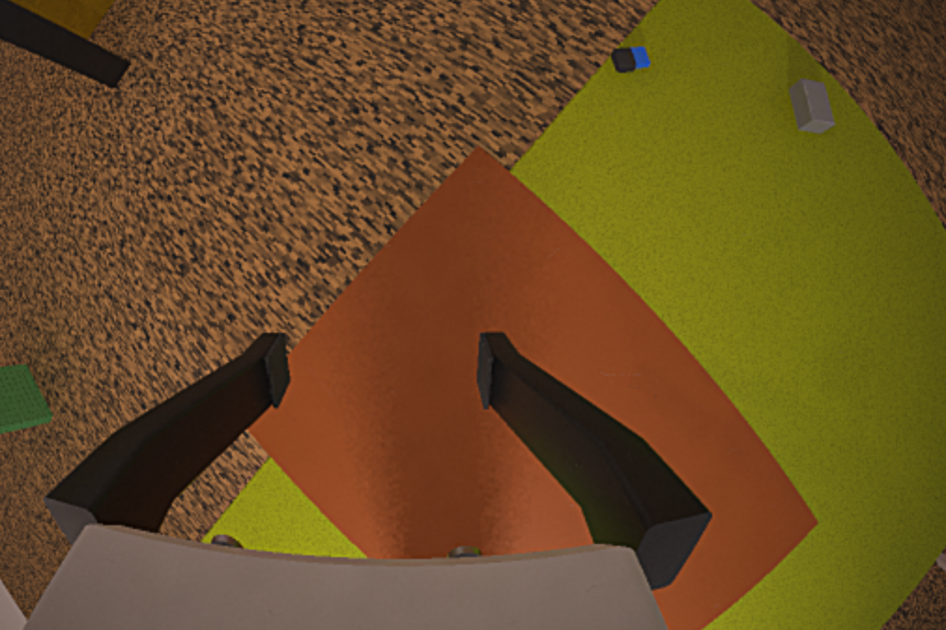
<question>Which way is the plug from the gripper, left or right?</question>
<answer>right</answer>
<question>Gripper needs to face pixel (677, 232). What's the shift across and up/down? Round it.</question>
<answer>right 10 in, up 0 in</answer>
<question>Quick sanity check: is pixel (511, 264) closer than 20 in to the end effector tips?</question>
<answer>yep</answer>
<question>The plug is how far from the camera? Round it.</question>
<answer>about 13 in</answer>
<question>To aim straight at the plug, how far up or down in the tool frame should the gripper travel? Round it.</question>
<answer>up 6 in</answer>
<question>What about pixel (466, 522), within 30 in of the jaw tips?</question>
<answer>yep</answer>
